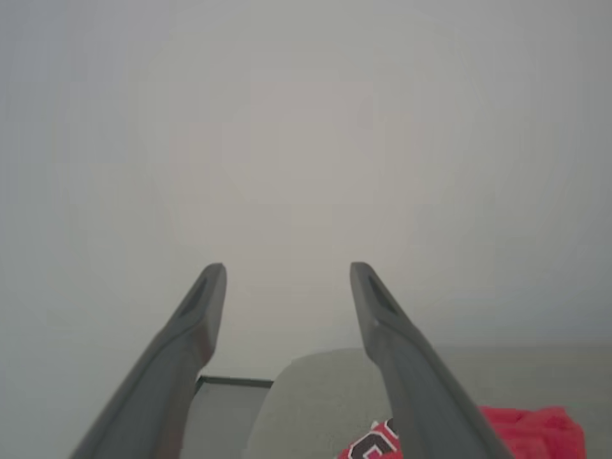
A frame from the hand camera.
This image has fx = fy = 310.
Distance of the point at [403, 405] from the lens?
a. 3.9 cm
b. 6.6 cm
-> b.
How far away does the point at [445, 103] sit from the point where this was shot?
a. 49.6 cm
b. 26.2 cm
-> a.
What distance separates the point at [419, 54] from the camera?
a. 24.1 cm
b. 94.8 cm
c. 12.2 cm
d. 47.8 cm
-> d.
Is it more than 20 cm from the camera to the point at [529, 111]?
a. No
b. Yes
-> b.
